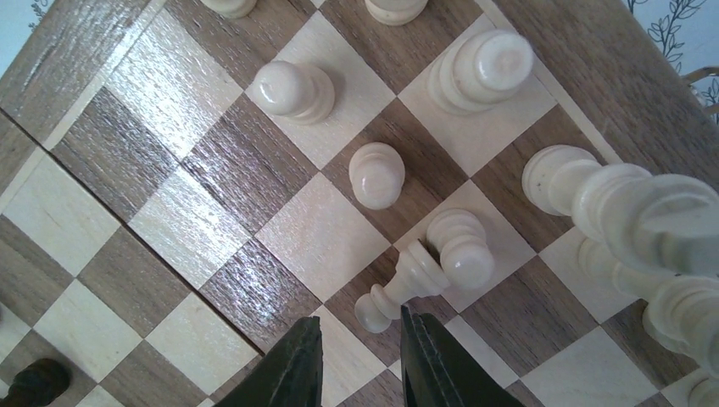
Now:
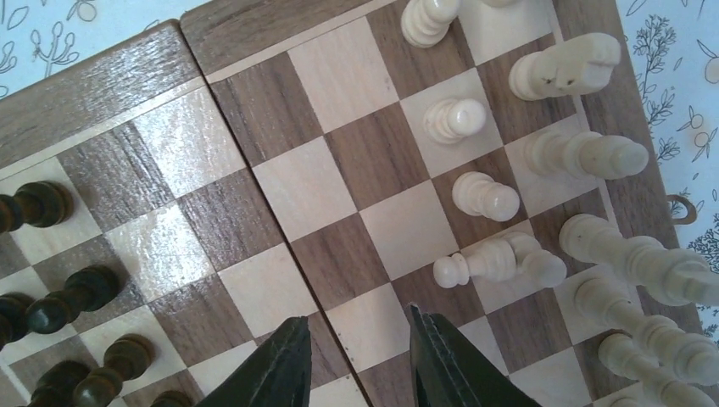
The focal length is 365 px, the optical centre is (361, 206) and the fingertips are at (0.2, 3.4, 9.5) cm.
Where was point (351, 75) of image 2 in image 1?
[179, 83]
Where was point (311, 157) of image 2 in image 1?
[178, 191]
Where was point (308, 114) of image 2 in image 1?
[155, 145]
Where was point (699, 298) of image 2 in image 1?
[686, 267]
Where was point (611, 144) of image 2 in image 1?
[470, 52]
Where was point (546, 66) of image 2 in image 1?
out of view
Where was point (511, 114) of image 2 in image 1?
[390, 50]
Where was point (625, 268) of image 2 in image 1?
[588, 224]
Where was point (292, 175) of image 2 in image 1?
[167, 217]
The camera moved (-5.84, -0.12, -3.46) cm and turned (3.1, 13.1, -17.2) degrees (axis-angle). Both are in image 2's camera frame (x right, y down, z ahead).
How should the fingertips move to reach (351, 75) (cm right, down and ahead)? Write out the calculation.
In image 1: (179, 83)
Lens distortion: small
Corrected for the turn = (179, 83) rotated by (-3.1, -13.1, 17.2) degrees = (117, 22)
Disparity in x = 117 − 351 = -234 px
Pixels from centre = 117 − 361 = -244 px
Depth = (focal length × move right − pixels from centre × move ahead) ÷ disparity = (365 × (-5.84) − (-244) × (-3.46)) ÷ (-234) = (-2131.6 − 844.24) ÷ (-234) = -2975.84 ÷ (-234) = 12.7 cm
Right of the camera = (x − centre x) × depth ÷ focal length = (351 − 361) × 12.7 ÷ 365 = -0.3 cm
Down from the camera = (y − centre y) × depth ÷ focal length = (75 − 206) × 12.7 ÷ 365 = -4.6 cm
Offset = (right, down, depth) − fingertips = (-0.3, -4.6, 12.7) − (0.2, 3.4, 9.5) = (-0.5, -8.0, 3.2) cm
Between the fingers? no
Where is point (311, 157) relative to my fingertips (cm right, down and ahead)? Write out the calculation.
In image 1: (178, 191)
Lens distortion: small
Corrected for the turn = (178, 191) rotated by (-3.1, -13.1, 17.2) degrees = (73, 134)
Disparity in x = 73 − 311 = -238 px
Pixels from centre = 73 − 361 = -288 px
Depth = (focal length × move right − pixels from centre × move ahead) ÷ disparity = (365 × (-5.84) − (-288) × (-3.46)) ÷ (-238) = (-2131.6 − 996.48) ÷ (-238) = -3128.08 ÷ (-238) = 13.1 cm
Right of the camera = (x − centre x) × depth ÷ focal length = (311 − 361) × 13.1 ÷ 365 = -1.8 cm
Down from the camera = (y − centre y) × depth ÷ focal length = (157 − 206) × 13.1 ÷ 365 = -1.8 cm
Offset = (right, down, depth) − fingertips = (-1.8, -1.8, 13.1) − (0.2, 3.4, 9.5) = (-2.0, -5.2, 3.6) cm
Between the fingers? no
